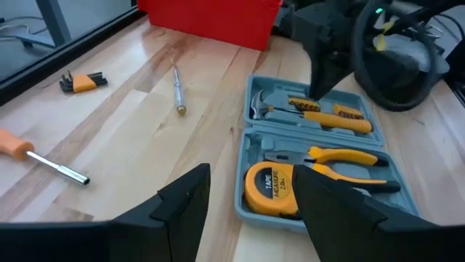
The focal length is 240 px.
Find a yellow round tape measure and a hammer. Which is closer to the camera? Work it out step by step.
Yellow round tape measure: at (269, 192), depth ≈ 22.8 cm
Hammer: at (330, 120), depth ≈ 33.0 cm
Depths: 22.8 < 33.0
Closer: yellow round tape measure
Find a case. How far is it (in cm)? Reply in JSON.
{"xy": [285, 132], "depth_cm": 29.7}
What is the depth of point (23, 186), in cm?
23.6
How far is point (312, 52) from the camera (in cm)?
27.8
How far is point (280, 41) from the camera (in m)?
0.57
